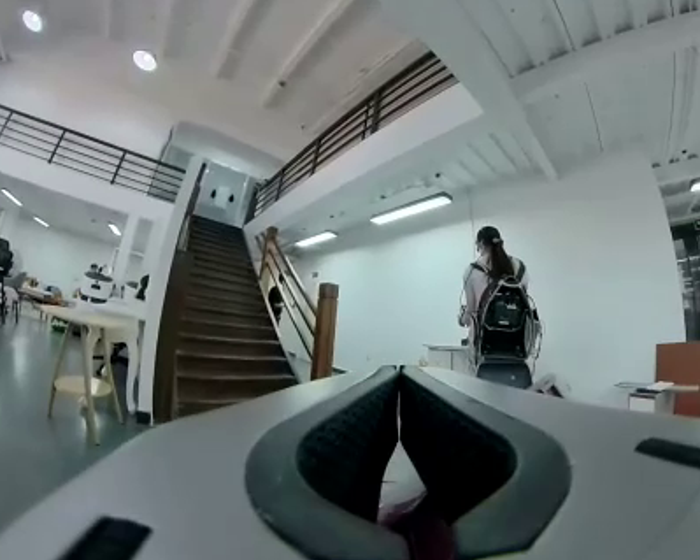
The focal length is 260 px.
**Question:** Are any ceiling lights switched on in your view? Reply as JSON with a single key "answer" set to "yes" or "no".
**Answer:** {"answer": "yes"}

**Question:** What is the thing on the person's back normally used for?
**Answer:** It's a backpack, normally used for carrying belongings or equipment.

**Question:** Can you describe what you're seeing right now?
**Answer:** I see a bright, white-walled indoor space with a wooden staircase leading to a railed upper level, tables on the left, and a person with long dark hair facing away on the right, with my gripper in the foreground.

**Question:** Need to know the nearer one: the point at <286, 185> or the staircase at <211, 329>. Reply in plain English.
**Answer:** Comparing the point at <286, 185> and the staircase at <211, 329>, the smaller distance from the camera belongs to the staircase at <211, 329>.

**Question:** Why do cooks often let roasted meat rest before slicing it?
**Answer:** Resting helps the meat hold on to its juices when it's cut.

